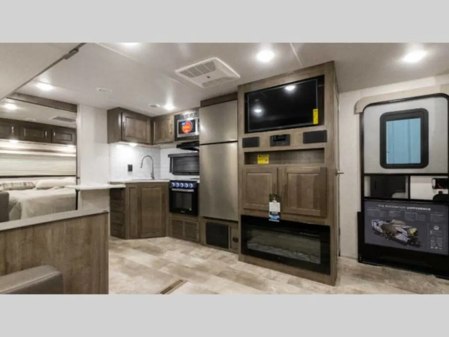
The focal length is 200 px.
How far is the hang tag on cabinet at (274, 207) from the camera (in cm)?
220.1
